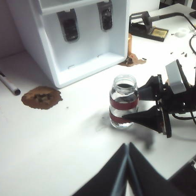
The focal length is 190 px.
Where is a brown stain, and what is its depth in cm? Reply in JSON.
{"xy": [40, 96], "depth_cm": 52.4}
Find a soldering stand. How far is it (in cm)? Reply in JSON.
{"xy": [148, 29], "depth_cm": 76.0}
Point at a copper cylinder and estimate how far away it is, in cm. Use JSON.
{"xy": [130, 44], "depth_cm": 64.9}
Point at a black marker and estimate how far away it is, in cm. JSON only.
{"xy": [5, 79], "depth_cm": 55.1}
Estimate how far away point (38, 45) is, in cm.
46.9
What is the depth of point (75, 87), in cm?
55.0
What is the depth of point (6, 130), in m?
0.450
